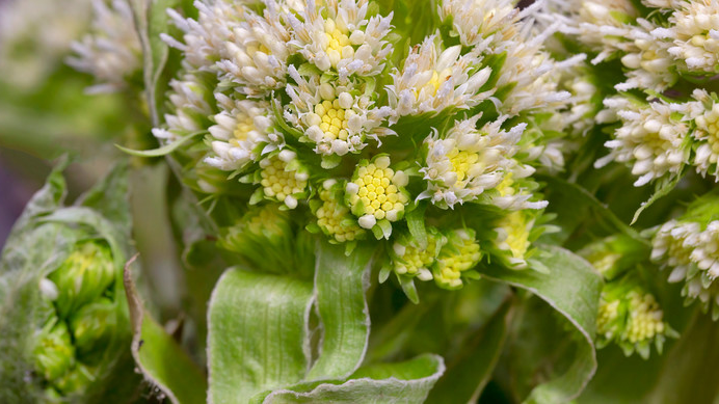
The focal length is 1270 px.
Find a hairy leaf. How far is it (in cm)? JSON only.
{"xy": [367, 386], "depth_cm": 14.5}
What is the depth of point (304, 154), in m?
0.150
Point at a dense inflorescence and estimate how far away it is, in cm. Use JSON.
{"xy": [370, 92], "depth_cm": 14.8}
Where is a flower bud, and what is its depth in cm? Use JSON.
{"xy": [83, 276], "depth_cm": 16.7}
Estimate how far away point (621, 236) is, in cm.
16.3
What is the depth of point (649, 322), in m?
0.159
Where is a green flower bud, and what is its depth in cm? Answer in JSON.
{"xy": [269, 241], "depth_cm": 15.6}
